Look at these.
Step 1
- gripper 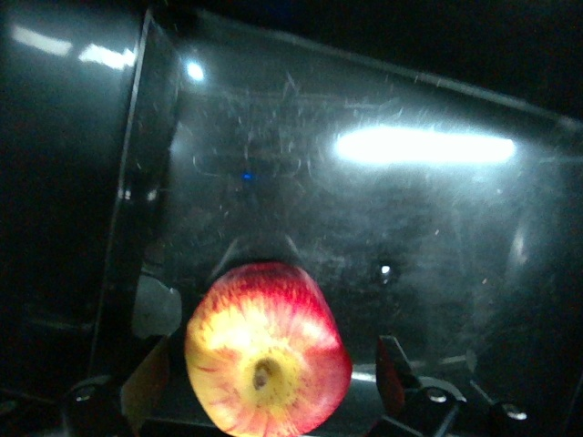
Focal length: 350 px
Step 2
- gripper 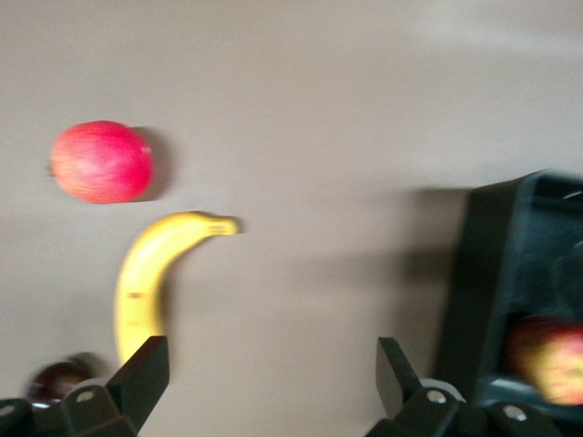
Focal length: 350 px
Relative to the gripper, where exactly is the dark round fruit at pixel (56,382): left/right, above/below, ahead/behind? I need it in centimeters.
21.0cm to the left, 10.1cm down, 15.2cm forward
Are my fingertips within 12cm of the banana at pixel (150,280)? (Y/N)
N
